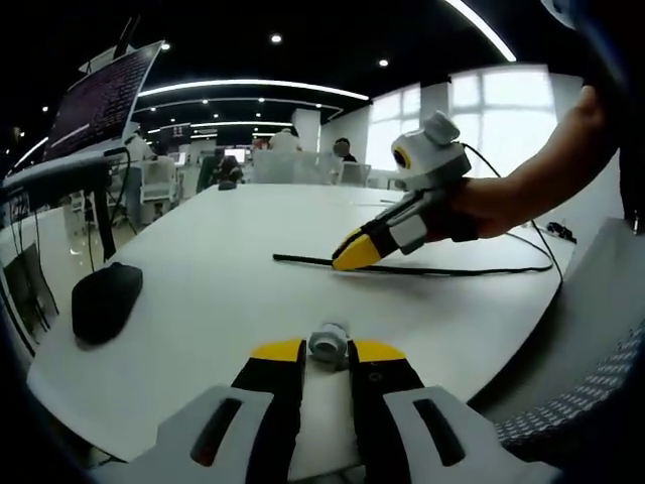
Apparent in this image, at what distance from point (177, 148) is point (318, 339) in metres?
4.290

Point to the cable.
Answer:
[301,259]

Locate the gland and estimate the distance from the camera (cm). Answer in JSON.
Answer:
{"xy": [329, 343], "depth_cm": 11.2}

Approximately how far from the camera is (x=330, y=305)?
0.586 ft

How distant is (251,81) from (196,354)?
5264mm

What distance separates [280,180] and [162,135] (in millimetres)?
3513

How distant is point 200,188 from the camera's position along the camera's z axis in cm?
232.0

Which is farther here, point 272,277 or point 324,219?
point 324,219

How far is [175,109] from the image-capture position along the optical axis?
13.503 feet

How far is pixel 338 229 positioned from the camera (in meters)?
0.391

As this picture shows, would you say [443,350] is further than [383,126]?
No

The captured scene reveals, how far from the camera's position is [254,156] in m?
1.156

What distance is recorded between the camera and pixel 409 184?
0.222 m

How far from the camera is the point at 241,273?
0.213 meters

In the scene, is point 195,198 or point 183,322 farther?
point 195,198

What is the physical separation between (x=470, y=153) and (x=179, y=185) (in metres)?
4.338

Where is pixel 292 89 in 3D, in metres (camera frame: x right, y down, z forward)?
(-0.834, -3.851, 4.262)

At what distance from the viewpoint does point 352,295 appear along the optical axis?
7.66 inches

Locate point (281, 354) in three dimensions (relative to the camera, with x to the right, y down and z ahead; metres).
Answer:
(-0.021, 0.052, 0.089)
